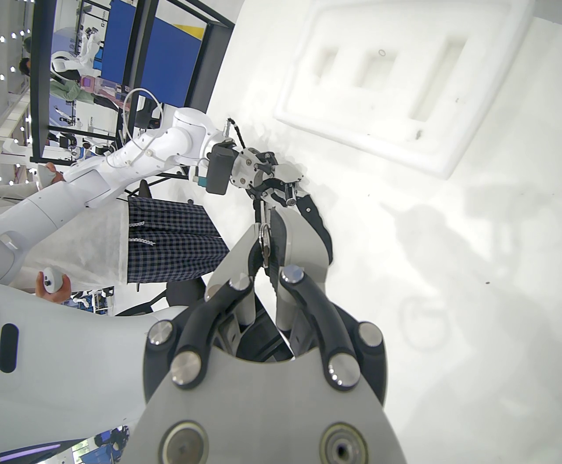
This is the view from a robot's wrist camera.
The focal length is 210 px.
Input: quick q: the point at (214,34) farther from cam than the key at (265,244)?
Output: Yes.
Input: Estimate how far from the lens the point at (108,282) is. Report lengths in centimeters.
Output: Roughly 69.2 cm.
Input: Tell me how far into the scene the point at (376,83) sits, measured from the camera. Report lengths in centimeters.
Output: Roughly 28.0 cm.
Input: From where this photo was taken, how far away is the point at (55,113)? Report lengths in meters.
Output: Roughly 3.839 m.
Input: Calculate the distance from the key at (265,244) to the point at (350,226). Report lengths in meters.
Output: Roughly 0.261 m.
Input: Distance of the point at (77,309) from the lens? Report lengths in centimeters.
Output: Roughly 38.8 cm.
